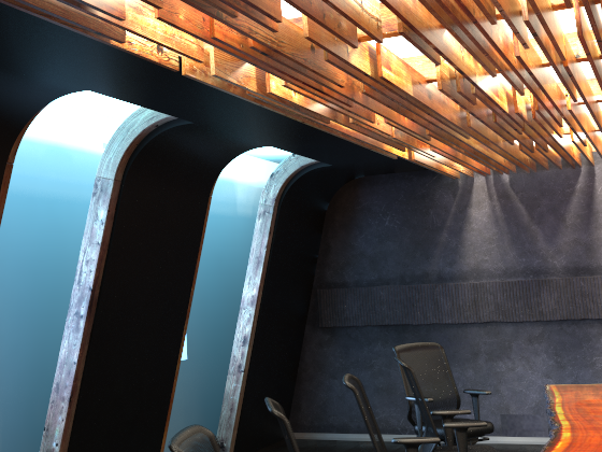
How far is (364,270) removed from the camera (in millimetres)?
11737

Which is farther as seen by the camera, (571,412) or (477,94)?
(571,412)

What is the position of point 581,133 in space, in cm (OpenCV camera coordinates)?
(246, -83, 858)

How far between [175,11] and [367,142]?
4101 mm

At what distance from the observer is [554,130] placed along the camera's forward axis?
7.92 meters

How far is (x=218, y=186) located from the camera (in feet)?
39.0

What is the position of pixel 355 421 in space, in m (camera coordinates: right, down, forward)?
(0.61, 2.25, 11.72)

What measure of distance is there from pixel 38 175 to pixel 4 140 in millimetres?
2465

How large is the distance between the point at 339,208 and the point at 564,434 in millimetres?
6003

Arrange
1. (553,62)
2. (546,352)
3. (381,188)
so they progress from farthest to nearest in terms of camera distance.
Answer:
1. (381,188)
2. (546,352)
3. (553,62)

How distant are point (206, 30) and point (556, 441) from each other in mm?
3235

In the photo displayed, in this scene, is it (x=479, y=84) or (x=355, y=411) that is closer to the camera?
(x=479, y=84)

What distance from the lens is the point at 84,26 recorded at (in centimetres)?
400

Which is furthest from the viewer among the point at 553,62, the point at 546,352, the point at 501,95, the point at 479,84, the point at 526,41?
the point at 546,352

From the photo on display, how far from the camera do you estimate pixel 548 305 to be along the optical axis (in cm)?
1097

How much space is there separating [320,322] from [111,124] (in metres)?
3.87

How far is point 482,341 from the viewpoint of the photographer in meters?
11.2

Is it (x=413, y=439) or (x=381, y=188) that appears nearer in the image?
(x=413, y=439)

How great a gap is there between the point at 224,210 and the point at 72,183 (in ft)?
11.1

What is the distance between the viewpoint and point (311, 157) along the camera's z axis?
9.57 meters

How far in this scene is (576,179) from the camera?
10.9 meters

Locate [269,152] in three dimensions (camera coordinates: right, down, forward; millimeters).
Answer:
(-422, -983, 12682)

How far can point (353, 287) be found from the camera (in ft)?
38.7
